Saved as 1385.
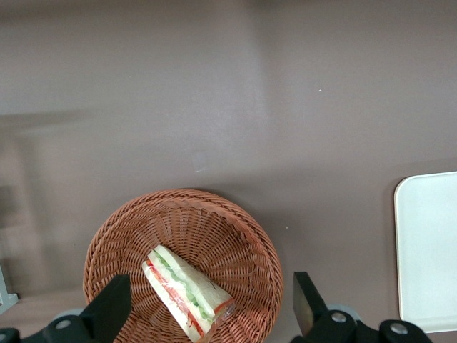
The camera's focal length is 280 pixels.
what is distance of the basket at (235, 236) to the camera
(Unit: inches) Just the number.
17.4

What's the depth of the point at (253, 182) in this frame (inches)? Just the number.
17.6

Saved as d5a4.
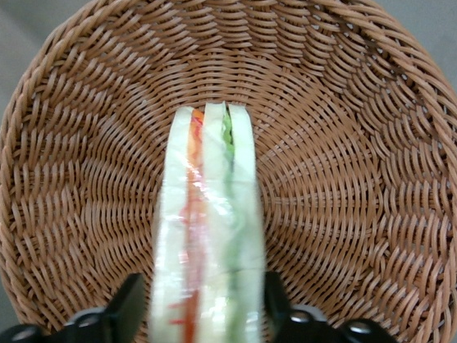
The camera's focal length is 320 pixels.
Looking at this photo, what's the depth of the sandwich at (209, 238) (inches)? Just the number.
5.8

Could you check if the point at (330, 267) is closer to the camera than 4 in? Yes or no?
No

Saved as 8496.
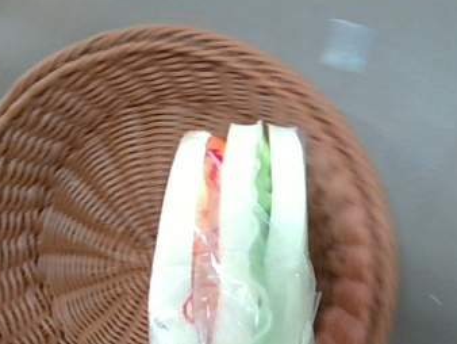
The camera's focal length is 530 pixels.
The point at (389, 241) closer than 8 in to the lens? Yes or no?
No

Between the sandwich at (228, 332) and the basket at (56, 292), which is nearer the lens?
sandwich

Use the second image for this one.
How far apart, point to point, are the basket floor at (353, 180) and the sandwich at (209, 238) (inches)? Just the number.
4.6

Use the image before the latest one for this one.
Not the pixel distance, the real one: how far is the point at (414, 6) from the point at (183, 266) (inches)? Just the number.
8.9

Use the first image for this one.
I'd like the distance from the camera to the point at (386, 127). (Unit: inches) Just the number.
17.0

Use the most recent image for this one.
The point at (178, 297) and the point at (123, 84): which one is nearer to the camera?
point at (178, 297)

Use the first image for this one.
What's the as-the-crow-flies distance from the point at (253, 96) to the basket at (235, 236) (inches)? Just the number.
8.8

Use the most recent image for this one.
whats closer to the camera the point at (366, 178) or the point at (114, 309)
point at (366, 178)

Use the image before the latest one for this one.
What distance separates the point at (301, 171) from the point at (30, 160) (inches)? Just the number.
7.3

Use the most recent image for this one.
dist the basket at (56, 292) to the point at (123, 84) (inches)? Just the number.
6.4

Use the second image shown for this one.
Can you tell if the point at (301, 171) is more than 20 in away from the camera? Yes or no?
No

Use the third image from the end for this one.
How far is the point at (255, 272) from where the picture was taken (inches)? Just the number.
17.4

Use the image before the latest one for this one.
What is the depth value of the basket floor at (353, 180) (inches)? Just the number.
8.5

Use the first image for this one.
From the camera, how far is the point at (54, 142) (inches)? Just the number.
17.5

